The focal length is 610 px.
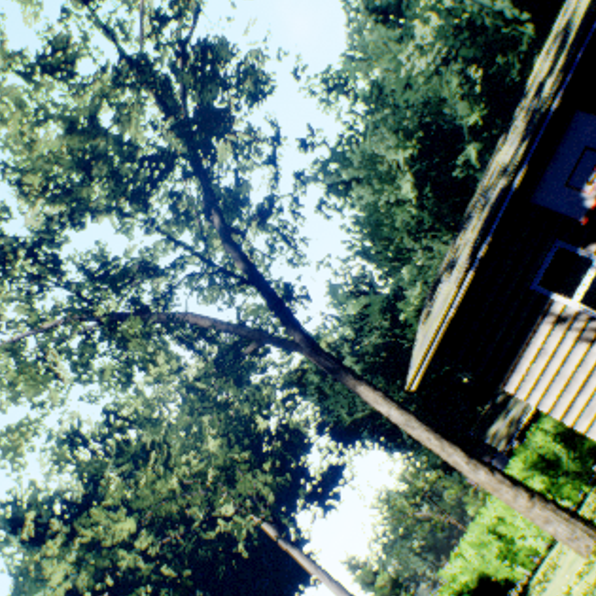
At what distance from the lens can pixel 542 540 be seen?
88.8 ft

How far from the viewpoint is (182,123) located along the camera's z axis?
19656 mm

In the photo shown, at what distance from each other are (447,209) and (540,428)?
12050 mm

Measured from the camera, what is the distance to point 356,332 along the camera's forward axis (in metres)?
60.2

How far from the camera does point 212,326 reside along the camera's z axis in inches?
740

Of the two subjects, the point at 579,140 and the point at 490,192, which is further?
the point at 490,192

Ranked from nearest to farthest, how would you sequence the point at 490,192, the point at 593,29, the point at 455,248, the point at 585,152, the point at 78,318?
1. the point at 593,29
2. the point at 585,152
3. the point at 490,192
4. the point at 455,248
5. the point at 78,318

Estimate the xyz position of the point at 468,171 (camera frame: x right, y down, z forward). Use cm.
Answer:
(835, -636, 3217)

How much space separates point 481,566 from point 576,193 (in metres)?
20.3

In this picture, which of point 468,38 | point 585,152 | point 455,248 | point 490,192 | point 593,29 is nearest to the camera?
point 593,29

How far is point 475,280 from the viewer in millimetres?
12843

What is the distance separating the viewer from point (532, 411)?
32.5 meters

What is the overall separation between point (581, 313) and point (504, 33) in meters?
23.8

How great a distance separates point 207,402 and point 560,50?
47.3ft

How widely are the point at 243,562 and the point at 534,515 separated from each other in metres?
36.0

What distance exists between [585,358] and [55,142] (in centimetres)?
1476

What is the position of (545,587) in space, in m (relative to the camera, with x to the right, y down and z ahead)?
(7.33, 8.78, 19.16)

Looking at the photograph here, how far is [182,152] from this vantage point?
60.7ft

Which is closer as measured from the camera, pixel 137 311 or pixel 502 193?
pixel 502 193

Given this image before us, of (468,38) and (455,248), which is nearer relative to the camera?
(455,248)

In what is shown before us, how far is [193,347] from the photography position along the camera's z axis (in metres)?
19.5

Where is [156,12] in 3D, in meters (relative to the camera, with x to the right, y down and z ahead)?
(-4.56, -8.97, 18.87)

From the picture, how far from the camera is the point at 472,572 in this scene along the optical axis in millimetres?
26649
